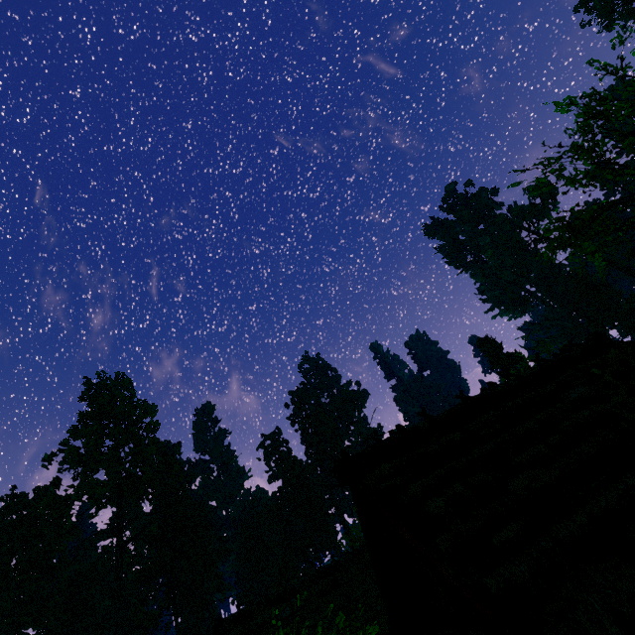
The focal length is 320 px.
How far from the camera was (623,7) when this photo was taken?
5100 centimetres

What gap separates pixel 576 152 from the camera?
585 inches

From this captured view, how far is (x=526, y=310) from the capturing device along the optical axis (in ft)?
251

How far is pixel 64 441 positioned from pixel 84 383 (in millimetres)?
11746

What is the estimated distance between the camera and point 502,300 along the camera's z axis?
75875 millimetres

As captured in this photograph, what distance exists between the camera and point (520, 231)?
72.9m

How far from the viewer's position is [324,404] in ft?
249

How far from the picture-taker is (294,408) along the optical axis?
2864 inches

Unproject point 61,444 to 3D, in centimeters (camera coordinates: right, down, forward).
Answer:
(-4097, 2021, 5072)

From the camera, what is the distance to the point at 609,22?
5212cm

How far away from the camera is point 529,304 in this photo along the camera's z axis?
7619cm

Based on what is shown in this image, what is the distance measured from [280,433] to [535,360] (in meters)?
63.9

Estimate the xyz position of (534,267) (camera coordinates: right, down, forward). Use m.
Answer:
(49.33, -11.40, 72.25)

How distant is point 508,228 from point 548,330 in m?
29.8

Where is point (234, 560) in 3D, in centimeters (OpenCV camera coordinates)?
(-1889, 5530, 7238)
